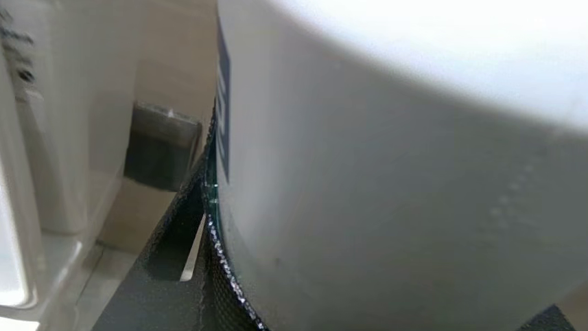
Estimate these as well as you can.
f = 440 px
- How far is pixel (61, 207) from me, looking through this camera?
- Around 0.388 metres.
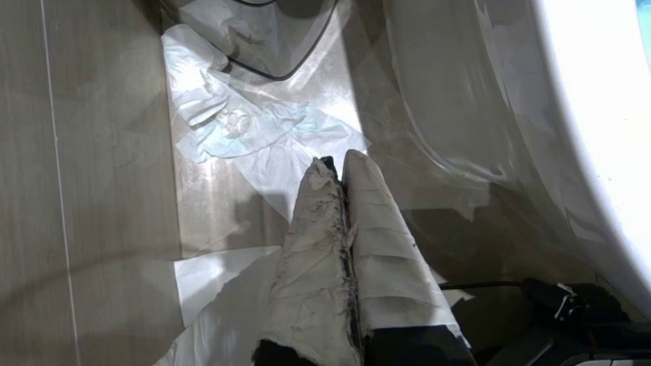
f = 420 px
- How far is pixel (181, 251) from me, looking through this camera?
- Around 0.633 metres.
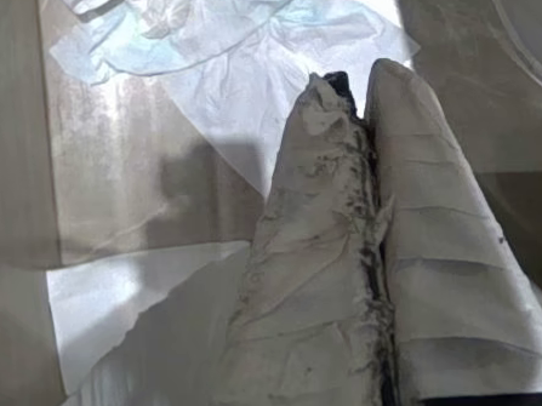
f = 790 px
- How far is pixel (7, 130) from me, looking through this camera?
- Around 0.561 metres.
